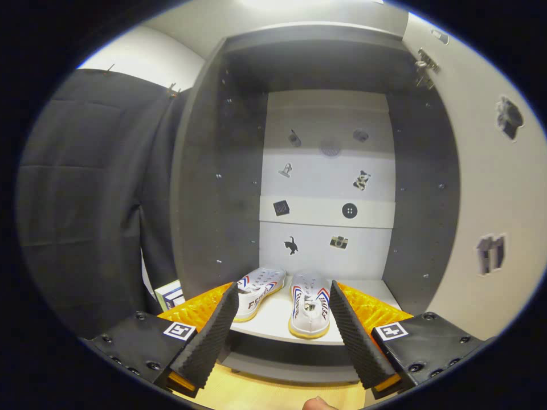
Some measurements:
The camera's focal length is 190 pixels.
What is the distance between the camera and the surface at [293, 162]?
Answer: The surface at [293, 162] sits about 46.0 cm away.
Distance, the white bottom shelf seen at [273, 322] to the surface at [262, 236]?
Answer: About 25.4 cm apart.
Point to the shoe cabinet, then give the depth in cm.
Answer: [216, 188], 29.5 cm
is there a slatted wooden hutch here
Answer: no
